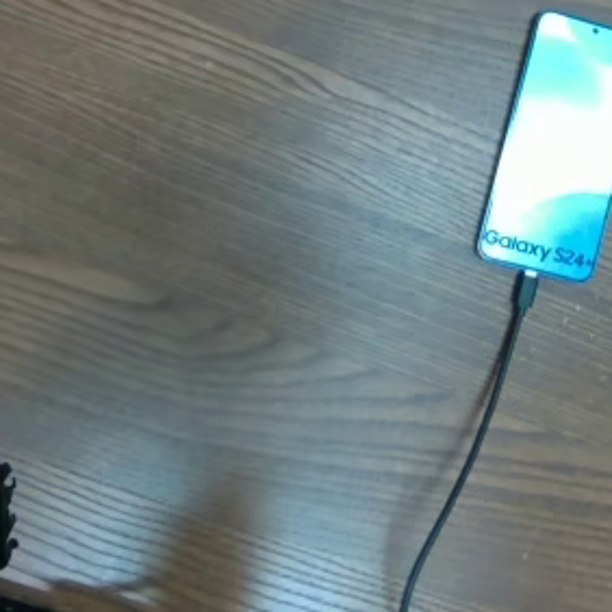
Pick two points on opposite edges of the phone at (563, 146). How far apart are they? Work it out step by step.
Physical size ≈ 15.5 cm
Opposite edges: (531, 270), (595, 24)
Size in the image = √((595 − 531)² + (270 − 24)²) = 254 px
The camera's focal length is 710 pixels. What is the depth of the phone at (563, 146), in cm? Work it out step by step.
Depth = focal length × physical size / size in the image = 710 × 15.5 / 254 = 43.3 cm
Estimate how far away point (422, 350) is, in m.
0.437
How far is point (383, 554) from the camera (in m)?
0.439
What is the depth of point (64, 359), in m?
0.418
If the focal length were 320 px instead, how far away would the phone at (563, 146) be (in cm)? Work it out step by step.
Depth = focal length × physical size / size in the image = 320 × 15.5 / 254 = 19.5 cm
